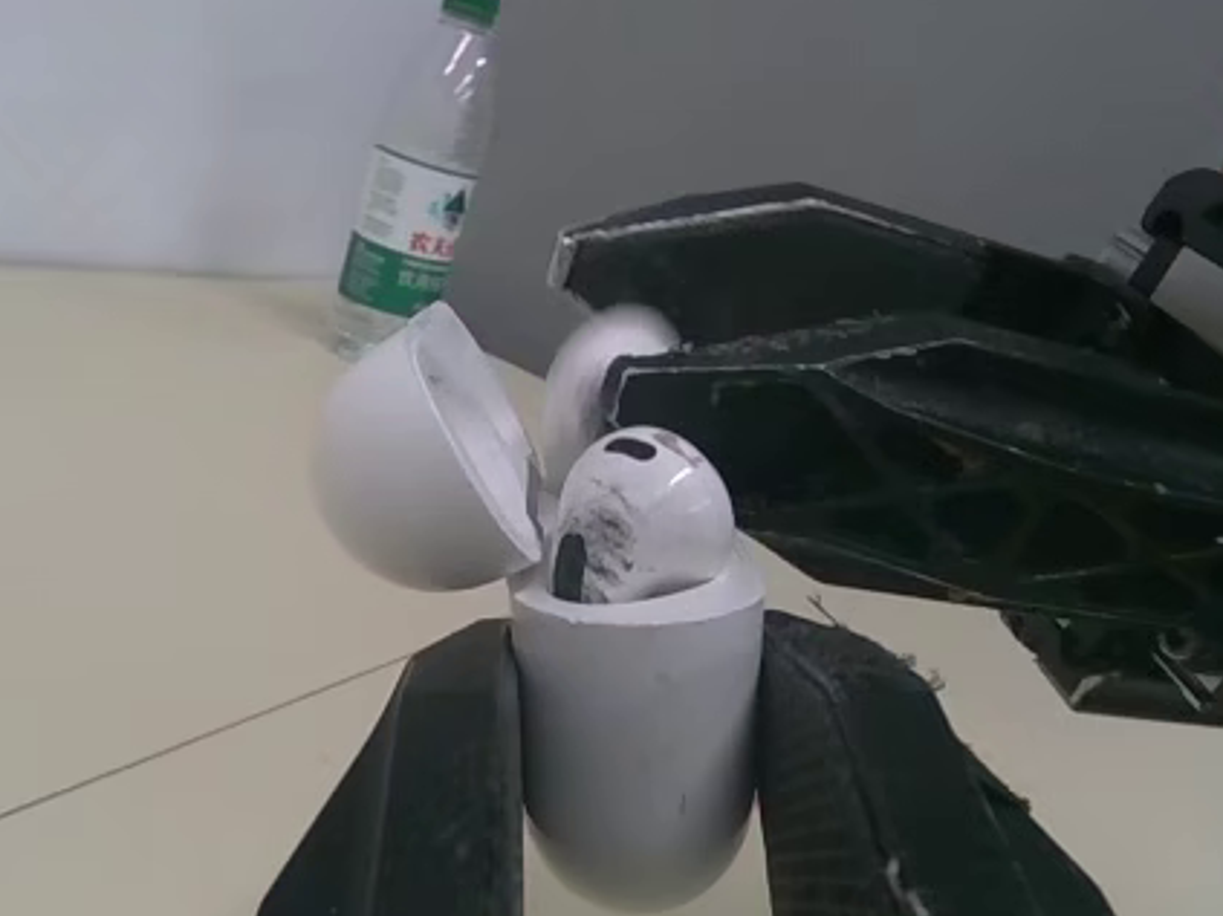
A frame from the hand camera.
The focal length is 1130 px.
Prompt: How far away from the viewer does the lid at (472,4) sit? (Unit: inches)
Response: Maybe 26.5 inches.

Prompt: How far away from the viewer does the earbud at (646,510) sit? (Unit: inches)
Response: Maybe 3.3 inches.

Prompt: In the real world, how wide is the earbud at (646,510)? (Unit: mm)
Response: Maybe 13 millimetres.

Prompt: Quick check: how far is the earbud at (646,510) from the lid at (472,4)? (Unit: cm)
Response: Roughly 67.8 centimetres.

